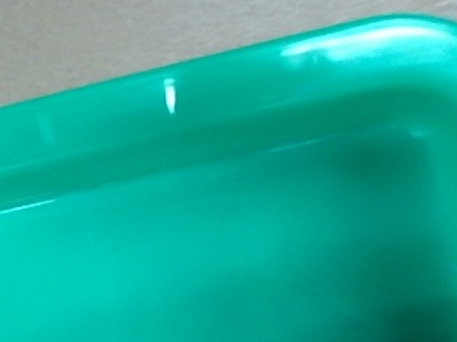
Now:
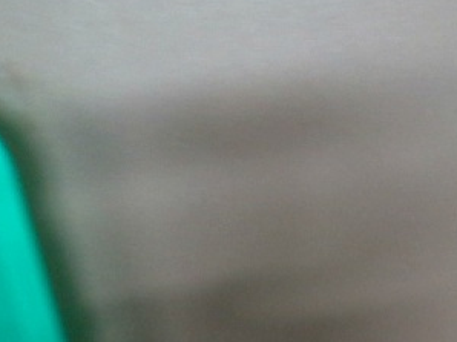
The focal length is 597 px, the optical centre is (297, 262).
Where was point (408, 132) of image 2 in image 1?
out of view
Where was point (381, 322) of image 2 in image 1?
out of view
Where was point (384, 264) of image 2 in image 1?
out of view
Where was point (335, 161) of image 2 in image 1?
out of view
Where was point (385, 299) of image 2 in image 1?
out of view
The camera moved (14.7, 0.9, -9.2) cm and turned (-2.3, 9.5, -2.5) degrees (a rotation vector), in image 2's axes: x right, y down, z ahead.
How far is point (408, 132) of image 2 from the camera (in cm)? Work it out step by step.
In image 1: out of view, so can't triangulate
Estimated depth ≈ 26.5 cm
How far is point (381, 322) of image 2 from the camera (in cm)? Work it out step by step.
In image 1: out of view, so can't triangulate
Estimated depth ≈ 29.6 cm
